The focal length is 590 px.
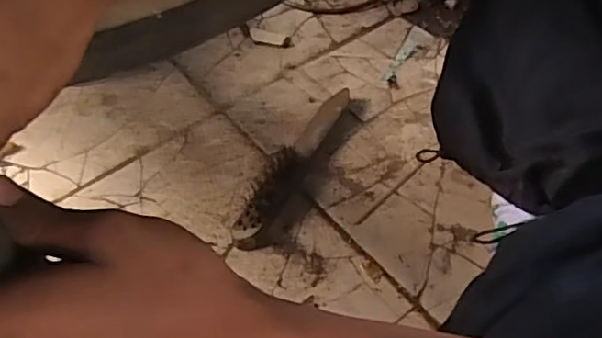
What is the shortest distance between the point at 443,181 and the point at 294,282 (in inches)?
7.71

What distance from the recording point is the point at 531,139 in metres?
0.49

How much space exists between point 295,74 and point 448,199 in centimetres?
26.7

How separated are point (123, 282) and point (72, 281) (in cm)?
1.8

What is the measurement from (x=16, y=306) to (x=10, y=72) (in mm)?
87

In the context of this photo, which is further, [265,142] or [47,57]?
[265,142]

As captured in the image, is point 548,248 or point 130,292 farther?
point 548,248

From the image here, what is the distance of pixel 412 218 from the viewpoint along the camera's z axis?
60.3cm

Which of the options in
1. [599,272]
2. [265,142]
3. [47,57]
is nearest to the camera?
[47,57]

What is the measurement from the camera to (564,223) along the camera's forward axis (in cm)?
40.8

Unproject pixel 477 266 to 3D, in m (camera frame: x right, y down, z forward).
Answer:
(0.169, 0.094, 0.561)

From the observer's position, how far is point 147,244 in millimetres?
233

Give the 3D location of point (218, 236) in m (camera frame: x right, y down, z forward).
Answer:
(-0.086, 0.071, 0.612)

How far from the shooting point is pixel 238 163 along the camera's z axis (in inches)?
26.53

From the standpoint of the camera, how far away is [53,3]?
0.18 m

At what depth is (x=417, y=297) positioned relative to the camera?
0.55 m

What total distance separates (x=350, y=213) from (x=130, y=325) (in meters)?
0.41

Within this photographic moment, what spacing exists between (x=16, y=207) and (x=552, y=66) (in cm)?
43.7

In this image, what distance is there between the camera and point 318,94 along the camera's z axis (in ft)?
2.41

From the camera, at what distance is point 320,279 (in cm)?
57.0

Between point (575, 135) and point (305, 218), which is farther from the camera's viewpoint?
point (305, 218)

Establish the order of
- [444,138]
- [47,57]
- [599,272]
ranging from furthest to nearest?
1. [444,138]
2. [599,272]
3. [47,57]

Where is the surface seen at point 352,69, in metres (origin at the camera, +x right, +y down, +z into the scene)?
(0.067, -0.129, 0.760)
